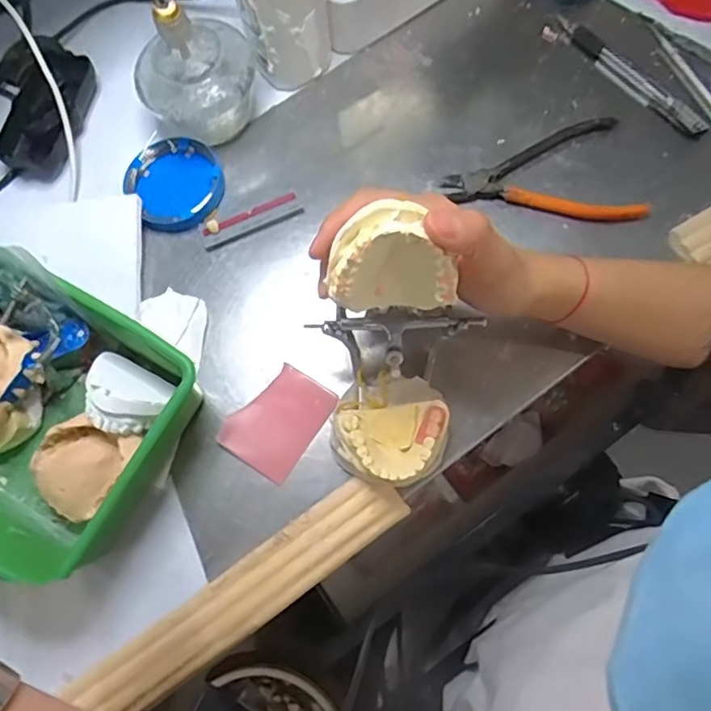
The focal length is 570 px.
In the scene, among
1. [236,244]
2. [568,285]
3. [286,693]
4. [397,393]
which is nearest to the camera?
[568,285]

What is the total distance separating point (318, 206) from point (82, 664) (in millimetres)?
359

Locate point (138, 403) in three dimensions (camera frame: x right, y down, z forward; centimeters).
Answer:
(-13.9, 3.1, 36.6)

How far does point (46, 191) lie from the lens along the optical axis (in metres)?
0.47

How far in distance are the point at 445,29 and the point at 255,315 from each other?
0.989 feet

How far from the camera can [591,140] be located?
1.495 feet

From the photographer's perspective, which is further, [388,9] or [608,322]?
[388,9]

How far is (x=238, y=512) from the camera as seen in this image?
0.39m

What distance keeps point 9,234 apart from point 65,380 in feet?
0.47

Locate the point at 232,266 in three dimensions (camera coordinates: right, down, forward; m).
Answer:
(-0.095, -0.069, 0.440)

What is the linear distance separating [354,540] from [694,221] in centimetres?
34.0

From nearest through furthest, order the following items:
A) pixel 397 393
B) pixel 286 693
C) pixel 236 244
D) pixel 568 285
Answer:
pixel 568 285, pixel 397 393, pixel 236 244, pixel 286 693

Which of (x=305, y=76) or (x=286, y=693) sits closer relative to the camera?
(x=305, y=76)

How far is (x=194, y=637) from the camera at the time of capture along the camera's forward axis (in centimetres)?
36.6

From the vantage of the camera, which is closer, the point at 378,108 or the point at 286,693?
the point at 378,108

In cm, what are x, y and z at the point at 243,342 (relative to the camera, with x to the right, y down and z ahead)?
(-8.3, -1.0, 42.5)

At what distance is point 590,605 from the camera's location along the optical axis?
32.2 cm

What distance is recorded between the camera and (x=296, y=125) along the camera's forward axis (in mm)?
477

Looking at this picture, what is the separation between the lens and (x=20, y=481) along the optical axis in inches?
15.75

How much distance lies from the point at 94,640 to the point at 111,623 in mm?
14

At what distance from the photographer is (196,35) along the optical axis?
415 mm

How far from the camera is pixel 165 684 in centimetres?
36.6

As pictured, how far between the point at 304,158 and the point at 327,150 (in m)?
0.02
